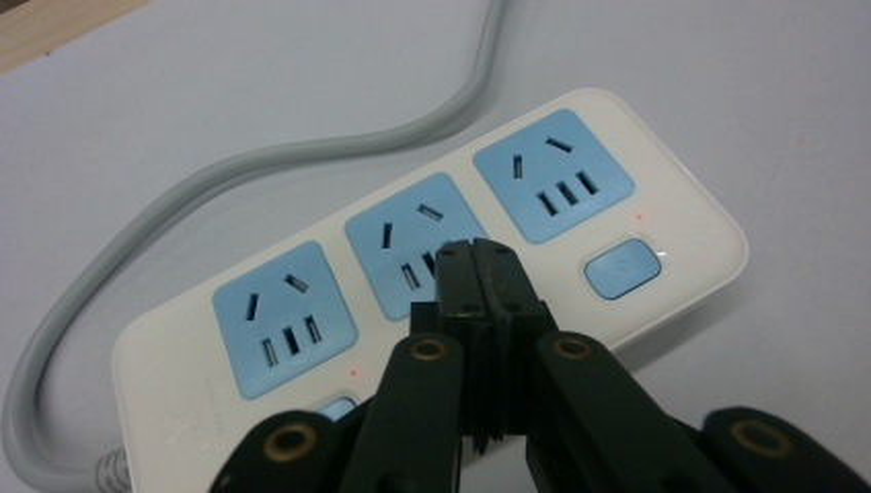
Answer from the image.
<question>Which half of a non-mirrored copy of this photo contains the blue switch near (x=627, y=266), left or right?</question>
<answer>Right.</answer>
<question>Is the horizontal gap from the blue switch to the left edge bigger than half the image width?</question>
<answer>Yes.</answer>
